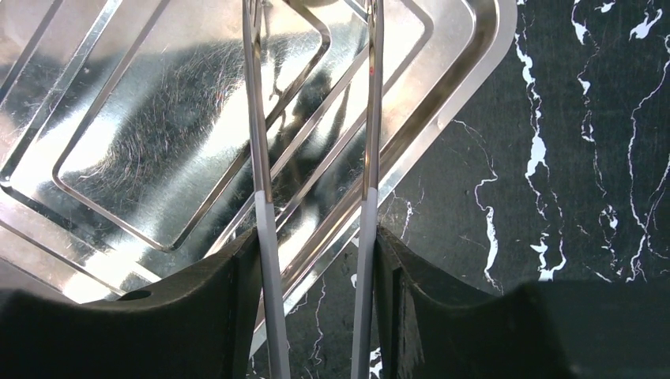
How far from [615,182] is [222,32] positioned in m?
0.28

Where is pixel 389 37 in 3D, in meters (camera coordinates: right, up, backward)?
(0.032, 0.094, -0.206)

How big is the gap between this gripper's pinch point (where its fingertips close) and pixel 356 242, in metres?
0.09

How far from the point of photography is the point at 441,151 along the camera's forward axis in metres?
0.23

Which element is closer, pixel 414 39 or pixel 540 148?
pixel 414 39

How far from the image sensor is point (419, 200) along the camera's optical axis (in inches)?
9.21

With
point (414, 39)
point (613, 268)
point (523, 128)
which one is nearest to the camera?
point (414, 39)

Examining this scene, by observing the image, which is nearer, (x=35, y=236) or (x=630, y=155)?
(x=35, y=236)

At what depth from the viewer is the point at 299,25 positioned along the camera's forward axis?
0.20 meters

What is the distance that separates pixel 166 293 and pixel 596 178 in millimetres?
279

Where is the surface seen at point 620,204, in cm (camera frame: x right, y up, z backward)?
(20.7, -0.9, -24.6)

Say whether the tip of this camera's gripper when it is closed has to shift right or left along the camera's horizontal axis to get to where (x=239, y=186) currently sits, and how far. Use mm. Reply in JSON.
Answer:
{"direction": "left", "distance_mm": 54}

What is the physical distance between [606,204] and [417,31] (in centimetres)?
18.5

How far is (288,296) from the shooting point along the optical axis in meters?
0.23

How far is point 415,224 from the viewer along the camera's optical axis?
0.781 ft

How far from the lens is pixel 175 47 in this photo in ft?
0.65

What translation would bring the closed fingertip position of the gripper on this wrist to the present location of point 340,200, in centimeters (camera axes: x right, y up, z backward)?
(1.1, 1.2, -7.8)

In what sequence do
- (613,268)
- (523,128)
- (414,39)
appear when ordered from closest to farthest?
(414,39) < (523,128) < (613,268)

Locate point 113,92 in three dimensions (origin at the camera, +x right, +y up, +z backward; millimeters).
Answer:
(-132, 59, -201)

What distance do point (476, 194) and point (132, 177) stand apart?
22.6 centimetres

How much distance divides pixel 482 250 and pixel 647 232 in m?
0.13

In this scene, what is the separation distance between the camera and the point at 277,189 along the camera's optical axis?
223mm

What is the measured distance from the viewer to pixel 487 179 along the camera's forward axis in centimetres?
23.4

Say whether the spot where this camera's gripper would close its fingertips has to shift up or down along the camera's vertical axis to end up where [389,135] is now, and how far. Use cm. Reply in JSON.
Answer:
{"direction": "up", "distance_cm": 5.5}

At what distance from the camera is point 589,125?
23.0 cm

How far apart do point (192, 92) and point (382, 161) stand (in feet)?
0.41
